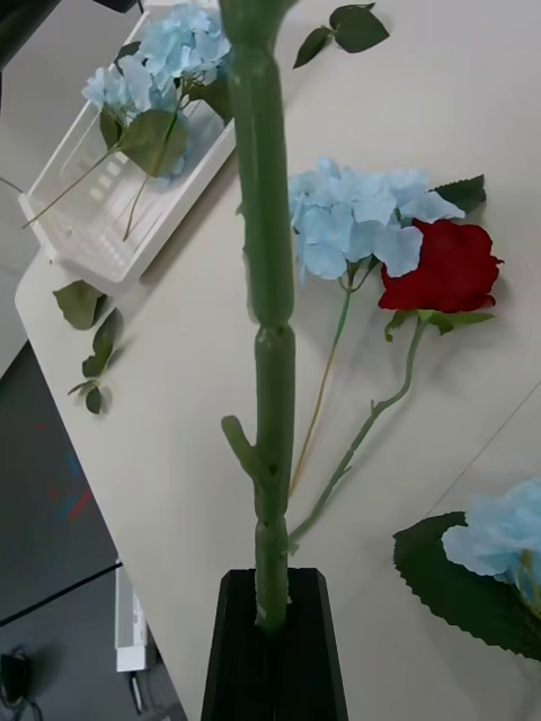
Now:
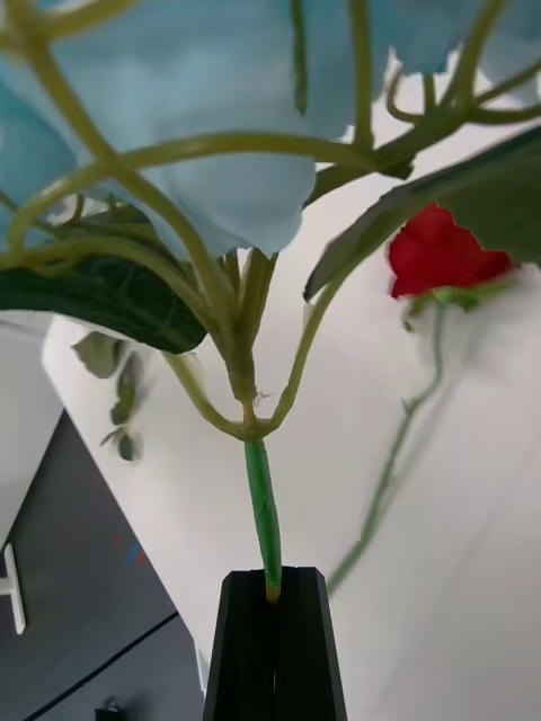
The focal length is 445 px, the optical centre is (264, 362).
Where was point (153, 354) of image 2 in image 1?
[137, 313]
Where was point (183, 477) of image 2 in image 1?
[148, 437]
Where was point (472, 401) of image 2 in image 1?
[431, 413]
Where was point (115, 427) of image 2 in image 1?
[86, 379]
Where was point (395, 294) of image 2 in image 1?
[383, 306]
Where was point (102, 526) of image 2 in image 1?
[39, 476]
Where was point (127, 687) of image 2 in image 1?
[39, 637]
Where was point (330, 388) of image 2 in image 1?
[306, 379]
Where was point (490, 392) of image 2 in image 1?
[448, 408]
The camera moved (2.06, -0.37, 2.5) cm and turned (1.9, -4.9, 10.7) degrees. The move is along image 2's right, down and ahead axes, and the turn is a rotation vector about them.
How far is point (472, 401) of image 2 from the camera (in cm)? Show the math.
Same point in image 1: (431, 413)
Lens distortion: small
Corrected for the turn = (431, 413) rotated by (-1.9, 4.9, -10.7) degrees = (485, 393)
Shift in x = 485 - 472 = 13 px
Pixels from centre = 485 - 264 = 221 px
Depth = (focal length * move right - pixels from centre * move ahead) / shift = (445 * 2.06 - 221 * 2.5) / 13 = (916.7 - 552.5) / 13 = 364.2 / 13 = 28.0 cm
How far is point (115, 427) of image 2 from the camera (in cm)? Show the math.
Same point in image 1: (86, 379)
Lens distortion: small
Corrected for the turn = (86, 379) rotated by (-1.9, 4.9, -10.7) degrees = (135, 421)
Shift in x = 135 - 115 = 20 px
Pixels from centre = 135 - 264 = -129 px
Depth = (focal length * move right - pixels from centre * move ahead) / shift = (445 * 2.06 - (-129) * 2.5) / 20 = (916.7 - (-322.5)) / 20 = 1239.2 / 20 = 62.0 cm
